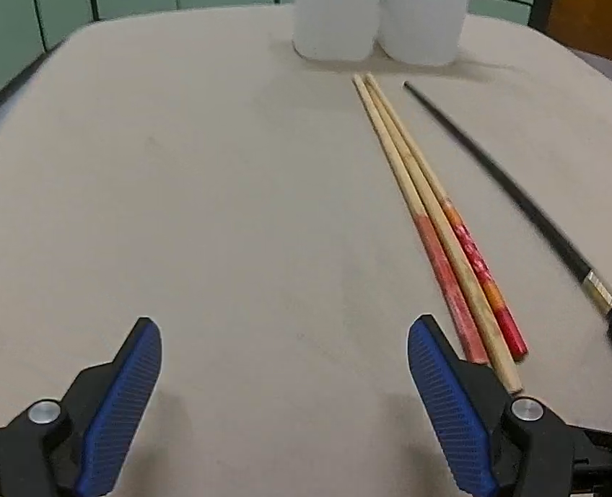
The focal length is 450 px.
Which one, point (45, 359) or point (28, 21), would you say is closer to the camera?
point (45, 359)

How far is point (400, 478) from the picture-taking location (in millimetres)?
122

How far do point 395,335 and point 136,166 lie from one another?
0.159 m

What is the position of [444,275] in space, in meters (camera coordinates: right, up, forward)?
(0.057, -0.012, 0.176)

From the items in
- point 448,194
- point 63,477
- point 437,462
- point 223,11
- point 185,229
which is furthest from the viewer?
point 223,11

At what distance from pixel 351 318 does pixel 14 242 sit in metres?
0.160

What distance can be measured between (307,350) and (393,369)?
0.102ft

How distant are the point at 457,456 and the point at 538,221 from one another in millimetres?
161

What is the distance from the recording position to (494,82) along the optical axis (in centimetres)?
32.7

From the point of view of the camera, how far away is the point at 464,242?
190 mm

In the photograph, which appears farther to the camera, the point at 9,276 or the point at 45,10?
the point at 45,10

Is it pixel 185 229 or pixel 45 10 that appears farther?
pixel 45 10

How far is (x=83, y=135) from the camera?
24.5 centimetres

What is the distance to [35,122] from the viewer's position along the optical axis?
25.7 centimetres

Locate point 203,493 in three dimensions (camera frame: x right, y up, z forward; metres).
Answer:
(-0.030, -0.074, 0.116)

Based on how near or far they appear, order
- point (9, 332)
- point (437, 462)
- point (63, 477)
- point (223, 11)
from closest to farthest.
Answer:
point (63, 477), point (437, 462), point (9, 332), point (223, 11)

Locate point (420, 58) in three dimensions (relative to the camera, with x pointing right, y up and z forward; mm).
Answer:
(97, 156, 335)

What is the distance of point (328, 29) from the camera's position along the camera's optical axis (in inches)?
12.29

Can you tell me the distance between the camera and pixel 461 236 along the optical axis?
0.193 metres

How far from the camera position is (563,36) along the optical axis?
199.2 centimetres

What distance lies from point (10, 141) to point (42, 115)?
0.034 metres

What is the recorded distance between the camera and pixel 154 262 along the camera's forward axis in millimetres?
179

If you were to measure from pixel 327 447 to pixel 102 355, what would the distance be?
85 millimetres
